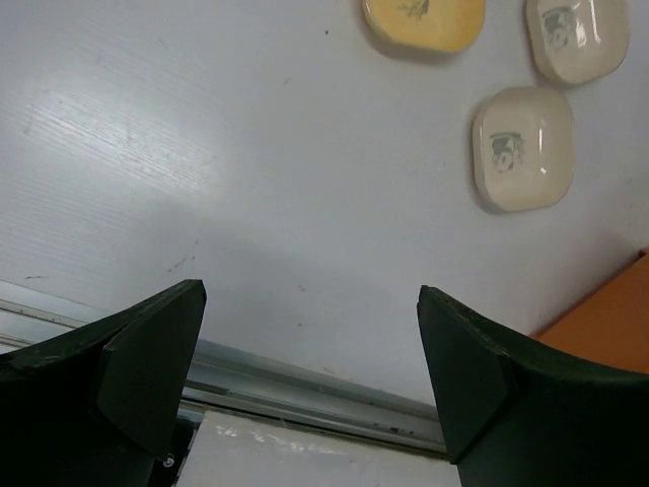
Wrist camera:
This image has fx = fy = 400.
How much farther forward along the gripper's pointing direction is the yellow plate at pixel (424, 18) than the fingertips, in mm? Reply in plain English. The approach depth from the fingertips to the yellow plate at pixel (424, 18) is about 392 millimeters.
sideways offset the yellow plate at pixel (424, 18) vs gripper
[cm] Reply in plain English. The lateral move that lines the hand up with the yellow plate at pixel (424, 18) is 11.3 centimeters to the right.
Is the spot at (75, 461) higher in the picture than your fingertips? No.
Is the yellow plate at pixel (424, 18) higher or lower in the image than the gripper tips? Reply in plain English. The yellow plate at pixel (424, 18) is higher in the image.
